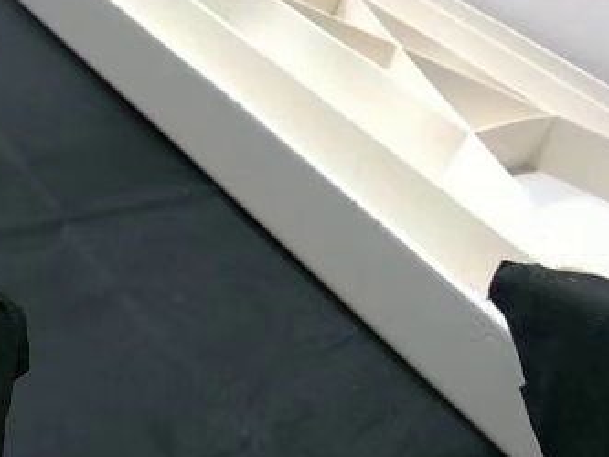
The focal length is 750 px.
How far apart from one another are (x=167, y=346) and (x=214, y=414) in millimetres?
27

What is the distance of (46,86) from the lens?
32.5cm

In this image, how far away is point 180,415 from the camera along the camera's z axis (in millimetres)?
207

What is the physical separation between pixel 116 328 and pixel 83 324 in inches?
0.40

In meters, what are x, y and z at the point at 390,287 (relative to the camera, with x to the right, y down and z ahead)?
(0.030, 0.020, 0.265)

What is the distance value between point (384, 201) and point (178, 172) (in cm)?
8.6

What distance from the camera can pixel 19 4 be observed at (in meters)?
0.38

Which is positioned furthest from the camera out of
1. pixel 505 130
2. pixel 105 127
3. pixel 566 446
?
pixel 505 130

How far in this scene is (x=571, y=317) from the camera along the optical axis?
9.0cm

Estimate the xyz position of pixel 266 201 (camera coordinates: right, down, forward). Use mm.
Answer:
(-15, -11, 295)

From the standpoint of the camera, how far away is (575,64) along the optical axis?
59.0 centimetres

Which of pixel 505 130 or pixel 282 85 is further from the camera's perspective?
pixel 505 130

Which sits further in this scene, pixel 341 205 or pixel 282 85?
pixel 282 85

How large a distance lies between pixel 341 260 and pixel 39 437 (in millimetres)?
131

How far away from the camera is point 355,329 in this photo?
10.70 inches

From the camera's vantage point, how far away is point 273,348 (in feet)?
0.81

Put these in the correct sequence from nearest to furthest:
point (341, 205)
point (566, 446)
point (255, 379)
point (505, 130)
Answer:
point (566, 446) → point (255, 379) → point (341, 205) → point (505, 130)

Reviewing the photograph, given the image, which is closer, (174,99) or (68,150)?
(68,150)

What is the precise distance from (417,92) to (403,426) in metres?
0.22

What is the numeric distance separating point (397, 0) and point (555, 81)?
13.4cm

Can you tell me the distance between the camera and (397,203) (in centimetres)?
30.6

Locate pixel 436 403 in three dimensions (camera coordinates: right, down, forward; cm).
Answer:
(4.4, 5.8, 25.6)

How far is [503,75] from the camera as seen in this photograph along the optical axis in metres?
0.55
